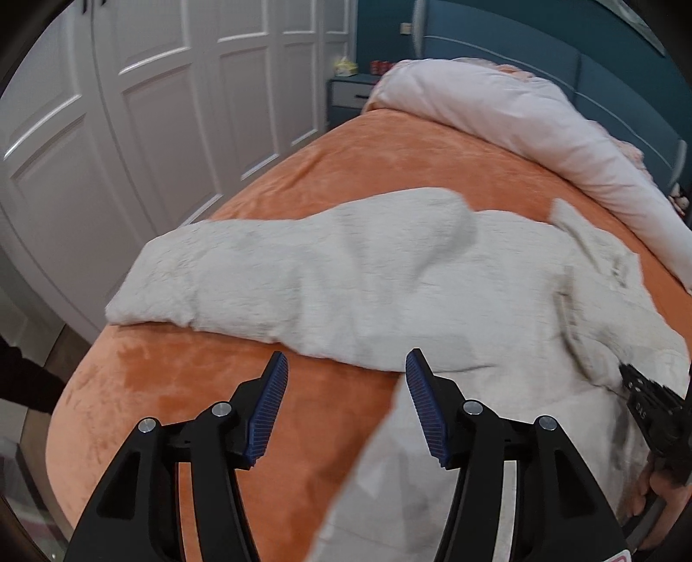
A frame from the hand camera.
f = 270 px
Compute the depth of the quilt @ (519, 126) in camera coordinates. Answer in a sentence. If it isn't there, say none. In camera coordinates, the quilt @ (519, 126) has a depth of 19.8 inches.
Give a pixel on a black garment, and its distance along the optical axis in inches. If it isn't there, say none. none
Where in the image do you see an orange bed, and how far from the camera (in inches)? If it isn't there, say none. (389, 159), 17.6 inches
What's the depth to the spot at (363, 501)? Answer in a sentence. The photo places the spot at (363, 501) at a depth of 5.1 inches.
Which has the larger depth value, the spot at (152, 329) or the spot at (521, 152)? Answer in a sentence. Comparing the spot at (152, 329) with the spot at (521, 152), the object at greater depth is the spot at (521, 152).
